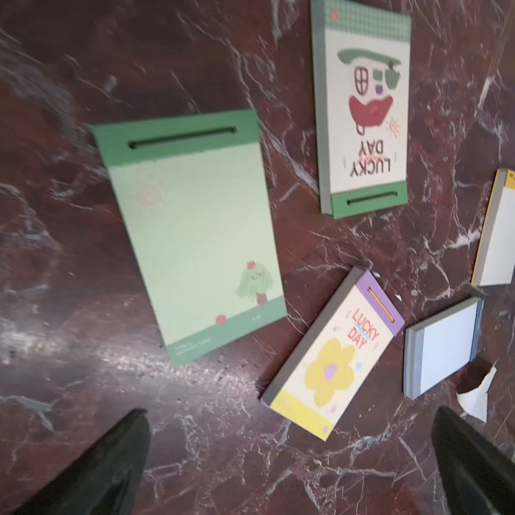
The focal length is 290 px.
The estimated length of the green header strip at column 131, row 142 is 3.5 inches.
